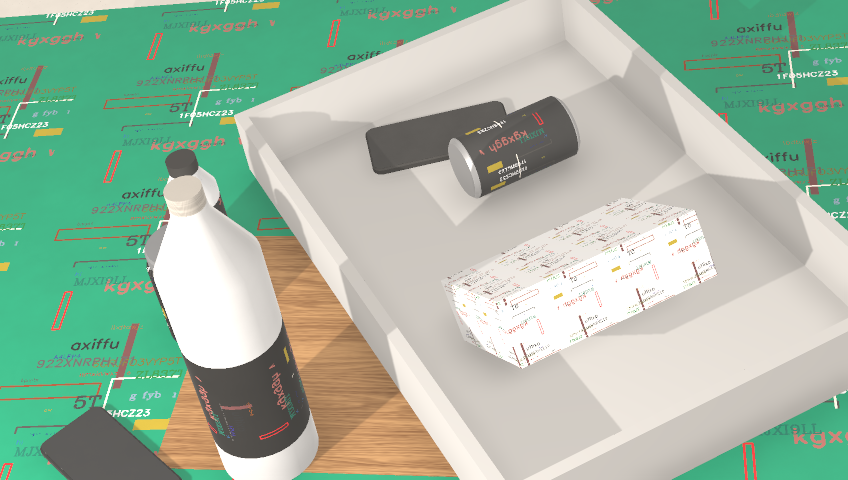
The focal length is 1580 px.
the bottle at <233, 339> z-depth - 1.25 m
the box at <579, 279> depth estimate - 1.33 m
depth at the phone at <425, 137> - 1.68 m
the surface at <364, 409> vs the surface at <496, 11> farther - the surface at <496, 11>
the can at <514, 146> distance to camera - 1.58 m
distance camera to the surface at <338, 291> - 1.52 m
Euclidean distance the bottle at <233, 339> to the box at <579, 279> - 0.30 m
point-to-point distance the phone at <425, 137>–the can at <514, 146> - 0.14 m
